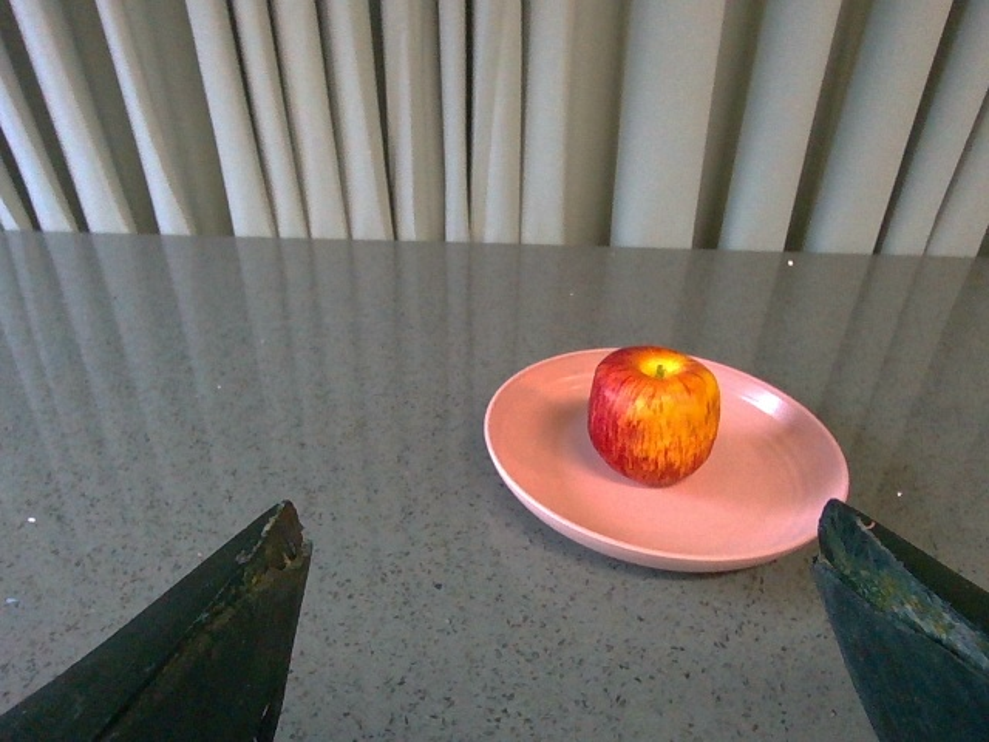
Q1. Estimate the camera's range to the shallow pink plate at 747,509. Report lengths in inches.
A1. around 12.8 inches

Q2. How far back from the lens is the apple at 654,410 in inches?
A2. around 12.0 inches

Q3. Does a 4 inches opening suffice to grasp the apple at 654,410 across its width? Reply YES or NO.
A3. YES

